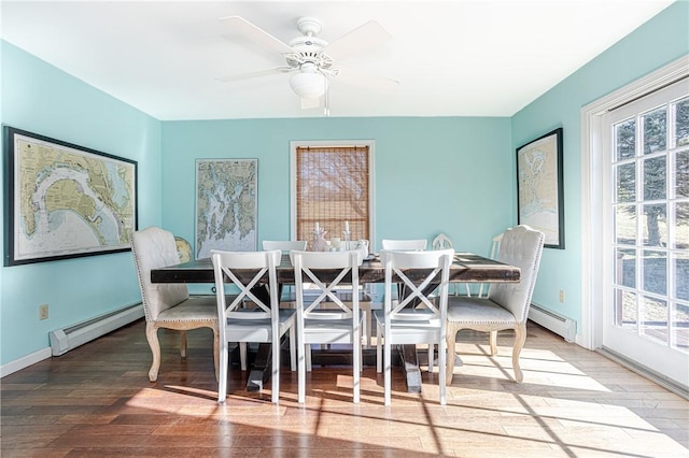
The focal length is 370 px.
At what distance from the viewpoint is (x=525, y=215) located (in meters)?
4.36

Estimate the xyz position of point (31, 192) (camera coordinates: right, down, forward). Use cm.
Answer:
(-244, -28, 290)

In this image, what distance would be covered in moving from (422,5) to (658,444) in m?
2.68

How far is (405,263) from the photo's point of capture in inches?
83.9

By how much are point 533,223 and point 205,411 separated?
370 cm

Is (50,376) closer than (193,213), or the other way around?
(50,376)

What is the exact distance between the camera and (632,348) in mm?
2746

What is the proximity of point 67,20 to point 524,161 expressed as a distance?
441cm

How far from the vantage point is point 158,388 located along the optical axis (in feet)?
8.04

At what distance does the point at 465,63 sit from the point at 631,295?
2.24 metres

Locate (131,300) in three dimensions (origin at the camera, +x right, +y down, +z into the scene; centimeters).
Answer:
(-243, 82, 425)

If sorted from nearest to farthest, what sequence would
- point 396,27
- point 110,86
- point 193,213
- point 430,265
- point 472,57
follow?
point 430,265 → point 396,27 → point 472,57 → point 110,86 → point 193,213

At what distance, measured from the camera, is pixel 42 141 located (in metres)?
3.00

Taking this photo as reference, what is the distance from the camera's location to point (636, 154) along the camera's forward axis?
8.89 feet

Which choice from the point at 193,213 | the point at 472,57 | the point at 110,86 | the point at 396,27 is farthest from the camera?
the point at 193,213

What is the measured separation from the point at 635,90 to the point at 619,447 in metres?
2.29

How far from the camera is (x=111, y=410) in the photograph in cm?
217

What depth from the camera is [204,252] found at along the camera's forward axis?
4.80 m

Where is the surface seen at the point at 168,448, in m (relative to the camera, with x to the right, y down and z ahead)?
(-0.85, 1.06, 1.80)

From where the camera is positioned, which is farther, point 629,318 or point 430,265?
point 629,318

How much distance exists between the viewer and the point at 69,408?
2191 millimetres

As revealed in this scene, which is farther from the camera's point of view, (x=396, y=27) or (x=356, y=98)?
(x=356, y=98)

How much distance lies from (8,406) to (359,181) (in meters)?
3.81
